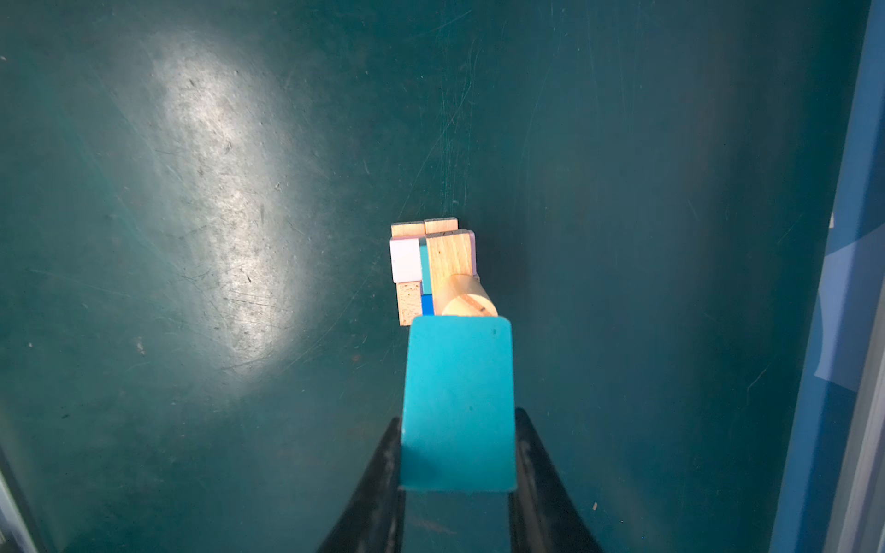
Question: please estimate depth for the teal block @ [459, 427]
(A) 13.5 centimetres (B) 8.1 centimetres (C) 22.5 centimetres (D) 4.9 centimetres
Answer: (B) 8.1 centimetres

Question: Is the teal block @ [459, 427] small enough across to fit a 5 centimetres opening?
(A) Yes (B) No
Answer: (A) Yes

